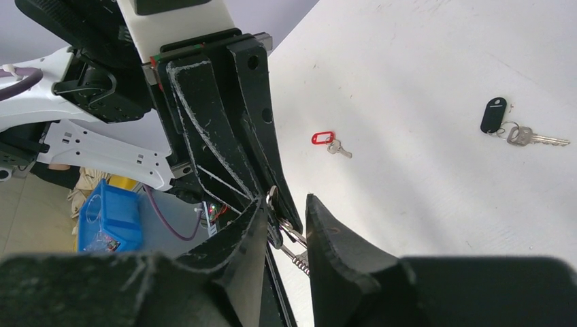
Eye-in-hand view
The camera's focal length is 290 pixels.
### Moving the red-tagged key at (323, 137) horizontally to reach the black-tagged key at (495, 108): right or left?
right

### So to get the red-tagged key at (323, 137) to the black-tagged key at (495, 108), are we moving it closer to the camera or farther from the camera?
closer

